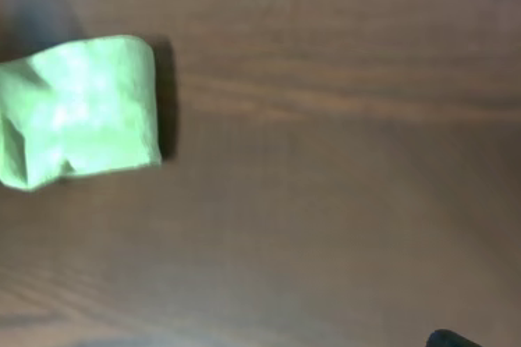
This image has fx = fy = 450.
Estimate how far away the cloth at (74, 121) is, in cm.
36.8
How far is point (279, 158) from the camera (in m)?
0.332
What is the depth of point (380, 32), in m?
0.331
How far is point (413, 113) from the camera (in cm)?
30.6
